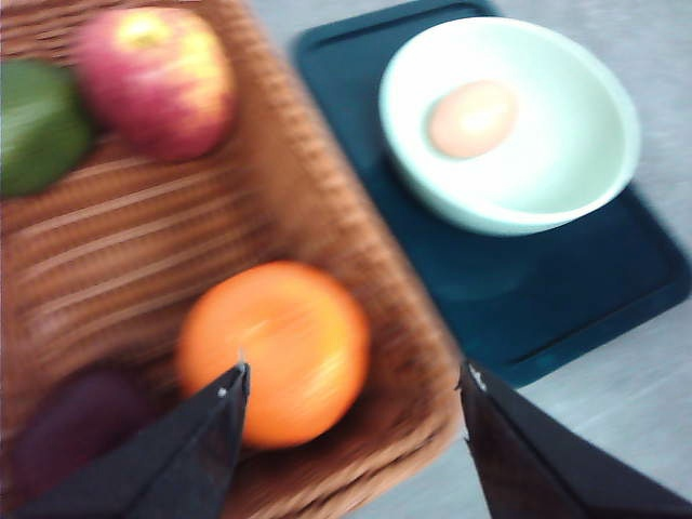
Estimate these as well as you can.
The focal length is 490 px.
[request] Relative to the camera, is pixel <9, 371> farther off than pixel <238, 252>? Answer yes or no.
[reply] No
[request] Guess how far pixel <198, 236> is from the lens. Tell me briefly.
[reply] In camera coordinates, pixel <198, 236> has a depth of 27.1 centimeters.
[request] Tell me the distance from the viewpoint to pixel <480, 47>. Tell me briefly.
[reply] Seen from the camera, pixel <480, 47> lies at a depth of 31.1 centimeters.
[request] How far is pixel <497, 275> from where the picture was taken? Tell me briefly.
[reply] Pixel <497, 275> sits 29.4 centimeters from the camera.
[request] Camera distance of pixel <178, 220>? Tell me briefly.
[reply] The camera is separated from pixel <178, 220> by 27.4 centimeters.
